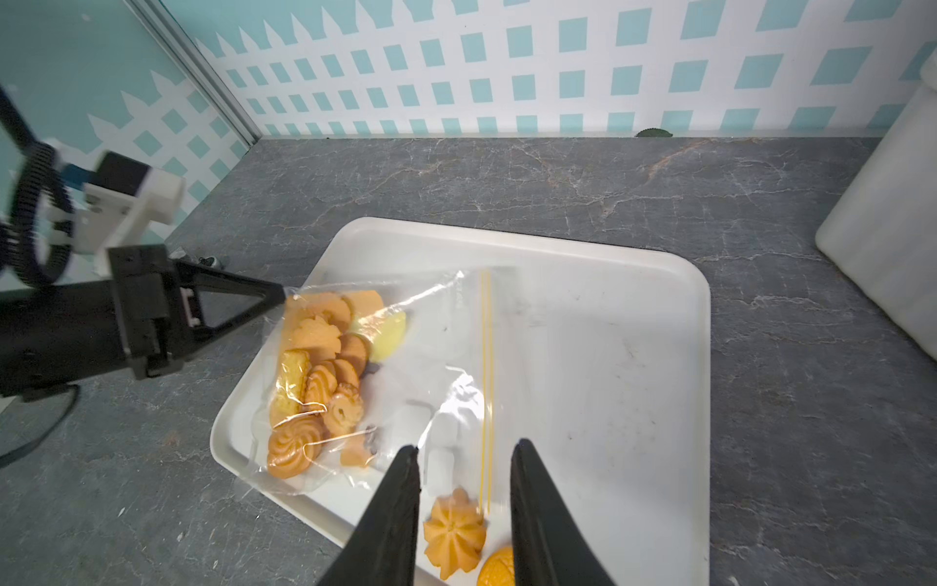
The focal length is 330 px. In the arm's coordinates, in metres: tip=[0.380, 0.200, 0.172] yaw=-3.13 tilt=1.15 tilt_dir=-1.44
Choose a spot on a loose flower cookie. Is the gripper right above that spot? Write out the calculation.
Loose flower cookie: at (453, 533)
Where the gripper would land: (523, 523)
Error right in the picture: about -0.044 m
Error up in the picture: about -0.005 m
Picture right, in the arm's axes = (cos(yaw), sin(yaw)) = (cos(-3.13), sin(-3.13)) = (-1.000, -0.012)
Picture up, in the arm's axes = (-sin(yaw), cos(yaw)) = (0.012, -1.000)
Move = error right * picture right + error up * picture up = -0.044 * (-1.000, -0.012) + (-0.005) * (0.012, -1.000) = (0.044, 0.006) m
Goal = tip + move = (0.380, 0.200) + (0.044, 0.006) = (0.424, 0.206) m
Length of the move = sqrt(0.044^2 + 0.006^2) = 0.044 m
Lined up (within 0.02 m)? 0.044 >= 0.02, so no
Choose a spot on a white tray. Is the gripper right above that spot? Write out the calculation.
White tray: at (609, 355)
Where the gripper would land: (523, 523)
Error right in the picture: about 0.078 m
Error up in the picture: about 0.101 m
Picture right, in the arm's axes = (cos(yaw), sin(yaw)) = (cos(-3.13), sin(-3.13)) = (-1.000, -0.012)
Picture up, in the arm's axes = (-sin(yaw), cos(yaw)) = (0.012, -1.000)
Move = error right * picture right + error up * picture up = 0.078 * (-1.000, -0.012) + 0.101 * (0.012, -1.000) = (-0.077, -0.102) m
Goal = tip + move = (0.380, 0.200) + (-0.077, -0.102) = (0.303, 0.098) m
Length of the move = sqrt((-0.077)^2 + (-0.102)^2) = 0.128 m
Lined up (within 0.02 m)? 0.128 >= 0.02, so no
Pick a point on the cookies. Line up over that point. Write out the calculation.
Cookies: at (318, 365)
Where the gripper would land: (523, 523)
Error right in the picture: about -0.157 m
Error up in the picture: about 0.102 m
Picture right, in the arm's axes = (cos(yaw), sin(yaw)) = (cos(-3.13), sin(-3.13)) = (-1.000, -0.012)
Picture up, in the arm's axes = (-sin(yaw), cos(yaw)) = (0.012, -1.000)
Move = error right * picture right + error up * picture up = -0.157 * (-1.000, -0.012) + 0.102 * (0.012, -1.000) = (0.158, -0.100) m
Goal = tip + move = (0.380, 0.200) + (0.158, -0.100) = (0.538, 0.100) m
Length of the move = sqrt(0.158^2 + (-0.100)^2) = 0.187 m
Lined up to begin with (within 0.02 m)? 0.187 >= 0.02, so no
